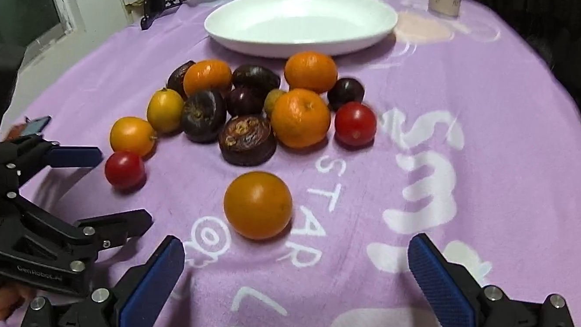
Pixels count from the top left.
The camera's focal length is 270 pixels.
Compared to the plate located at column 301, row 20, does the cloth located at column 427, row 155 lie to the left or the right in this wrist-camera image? right
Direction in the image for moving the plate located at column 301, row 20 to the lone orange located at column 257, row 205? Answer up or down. down
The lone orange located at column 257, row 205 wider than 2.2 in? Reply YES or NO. NO
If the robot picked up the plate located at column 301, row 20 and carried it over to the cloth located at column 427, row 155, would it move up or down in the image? down
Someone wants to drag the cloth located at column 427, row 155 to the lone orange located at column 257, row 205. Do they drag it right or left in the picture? left
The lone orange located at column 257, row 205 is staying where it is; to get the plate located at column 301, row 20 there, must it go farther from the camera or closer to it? closer
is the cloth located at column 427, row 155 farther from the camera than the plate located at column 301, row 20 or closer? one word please closer
